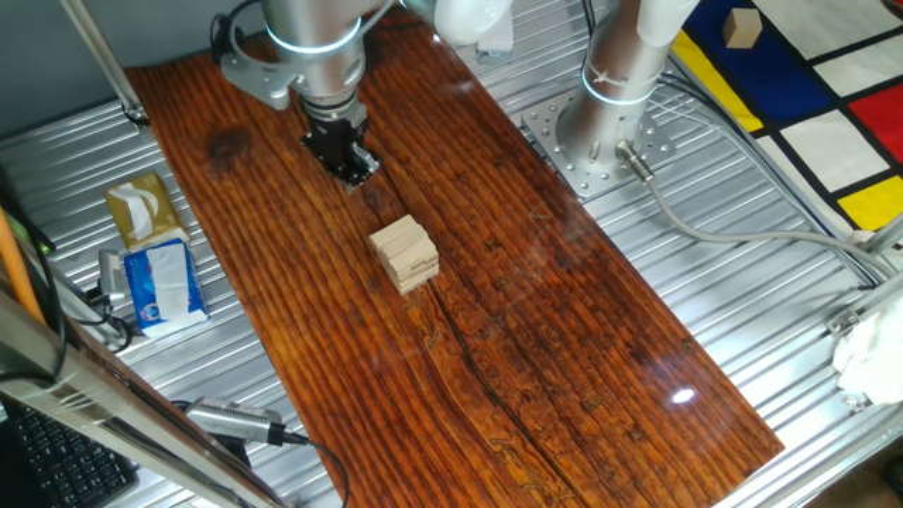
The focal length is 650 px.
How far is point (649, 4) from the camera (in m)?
0.884
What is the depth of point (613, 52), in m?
1.001
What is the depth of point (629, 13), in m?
0.929
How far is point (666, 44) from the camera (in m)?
0.980
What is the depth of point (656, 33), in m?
0.939
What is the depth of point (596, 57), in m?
1.039
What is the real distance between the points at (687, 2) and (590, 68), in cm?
19.6
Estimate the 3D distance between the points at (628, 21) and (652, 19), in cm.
4.5
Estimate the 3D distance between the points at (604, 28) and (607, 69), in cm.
6.4
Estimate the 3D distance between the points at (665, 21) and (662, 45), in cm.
6.1
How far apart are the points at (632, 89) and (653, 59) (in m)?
0.064
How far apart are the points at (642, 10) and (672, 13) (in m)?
0.044
